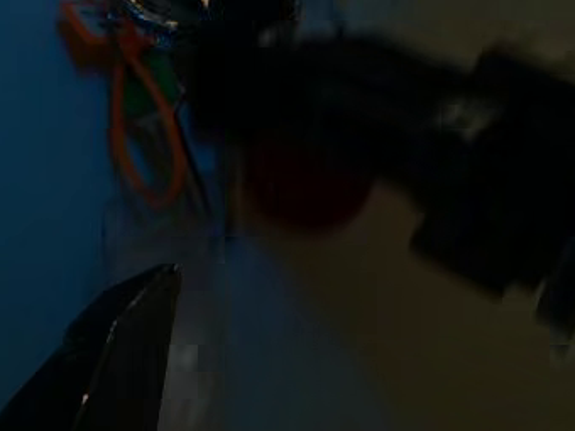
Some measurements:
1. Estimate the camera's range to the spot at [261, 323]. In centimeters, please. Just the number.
20.6
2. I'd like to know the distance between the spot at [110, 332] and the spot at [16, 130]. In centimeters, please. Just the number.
9.0
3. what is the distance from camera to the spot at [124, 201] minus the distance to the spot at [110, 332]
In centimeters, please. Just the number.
9.1
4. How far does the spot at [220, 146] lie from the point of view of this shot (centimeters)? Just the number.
18.7
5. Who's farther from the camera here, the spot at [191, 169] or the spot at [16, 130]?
spot at [191, 169]
